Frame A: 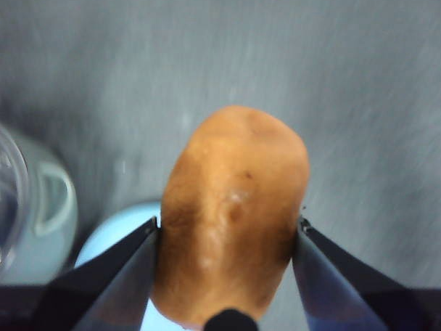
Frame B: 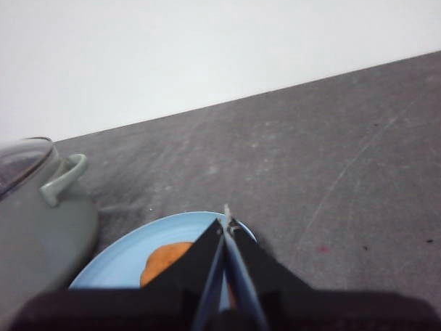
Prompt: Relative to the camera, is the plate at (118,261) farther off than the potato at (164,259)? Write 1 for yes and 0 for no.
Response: 1

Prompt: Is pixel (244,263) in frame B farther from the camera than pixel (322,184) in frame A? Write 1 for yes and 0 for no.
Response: 0

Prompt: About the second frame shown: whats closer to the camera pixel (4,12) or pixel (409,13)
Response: pixel (409,13)

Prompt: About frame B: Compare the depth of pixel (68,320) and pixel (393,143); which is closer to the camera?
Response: pixel (68,320)

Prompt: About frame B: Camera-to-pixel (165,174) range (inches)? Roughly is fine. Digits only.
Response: 22

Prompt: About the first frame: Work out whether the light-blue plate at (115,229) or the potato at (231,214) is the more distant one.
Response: light-blue plate

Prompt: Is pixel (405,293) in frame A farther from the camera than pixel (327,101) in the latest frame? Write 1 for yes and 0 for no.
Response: 0

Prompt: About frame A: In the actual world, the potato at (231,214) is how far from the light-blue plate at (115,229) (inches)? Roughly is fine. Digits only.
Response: 14

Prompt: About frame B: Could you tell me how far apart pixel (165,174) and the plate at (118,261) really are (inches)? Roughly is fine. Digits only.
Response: 8

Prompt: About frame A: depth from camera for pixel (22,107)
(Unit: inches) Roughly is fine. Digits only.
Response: 19

